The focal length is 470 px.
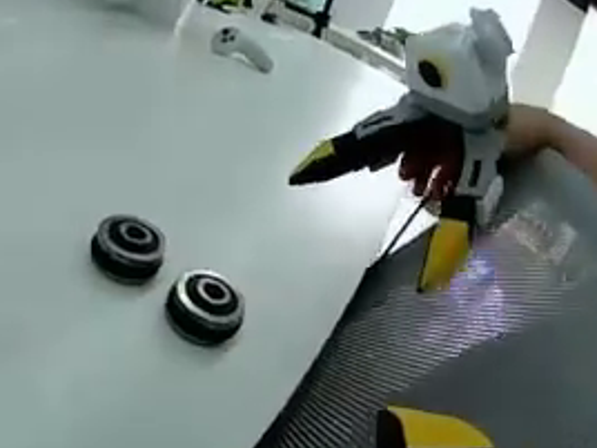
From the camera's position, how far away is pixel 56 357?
189mm

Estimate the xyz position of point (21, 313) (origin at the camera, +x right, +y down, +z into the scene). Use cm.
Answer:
(-13.0, 4.5, 19.5)

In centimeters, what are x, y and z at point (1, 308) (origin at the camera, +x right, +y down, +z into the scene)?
(-13.9, 4.3, 19.0)

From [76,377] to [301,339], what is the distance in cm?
14.4

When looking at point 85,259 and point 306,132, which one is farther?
point 306,132

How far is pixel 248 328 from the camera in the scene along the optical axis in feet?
0.900

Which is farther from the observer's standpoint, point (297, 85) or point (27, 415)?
point (297, 85)

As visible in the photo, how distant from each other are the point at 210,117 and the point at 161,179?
0.192 meters

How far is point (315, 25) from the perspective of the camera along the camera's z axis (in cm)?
218.2

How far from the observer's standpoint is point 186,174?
1.273ft

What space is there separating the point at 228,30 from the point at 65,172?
2.120ft

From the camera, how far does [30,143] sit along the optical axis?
313 millimetres

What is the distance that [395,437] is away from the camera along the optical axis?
0.101 meters

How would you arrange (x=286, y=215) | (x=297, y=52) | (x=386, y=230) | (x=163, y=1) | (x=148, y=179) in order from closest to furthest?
(x=148, y=179)
(x=286, y=215)
(x=386, y=230)
(x=163, y=1)
(x=297, y=52)

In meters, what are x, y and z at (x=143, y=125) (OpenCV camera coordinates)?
(-0.148, -0.096, 0.432)

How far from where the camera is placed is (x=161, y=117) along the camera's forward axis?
0.471 metres

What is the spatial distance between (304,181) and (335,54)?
138.4 cm

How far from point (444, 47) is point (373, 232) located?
0.216 metres

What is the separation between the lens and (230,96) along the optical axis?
0.638 m

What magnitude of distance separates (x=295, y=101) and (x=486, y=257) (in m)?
0.505

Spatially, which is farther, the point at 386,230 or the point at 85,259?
the point at 386,230

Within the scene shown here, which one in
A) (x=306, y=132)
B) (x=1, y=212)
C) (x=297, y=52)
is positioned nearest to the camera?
(x=1, y=212)

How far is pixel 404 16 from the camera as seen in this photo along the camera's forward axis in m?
5.235
